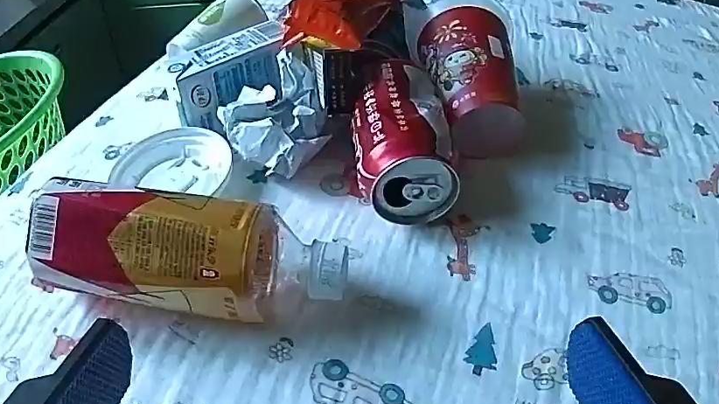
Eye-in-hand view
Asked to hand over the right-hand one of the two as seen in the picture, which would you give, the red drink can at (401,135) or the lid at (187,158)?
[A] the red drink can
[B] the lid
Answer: [A]
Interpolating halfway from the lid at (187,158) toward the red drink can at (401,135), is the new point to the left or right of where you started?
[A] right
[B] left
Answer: [A]
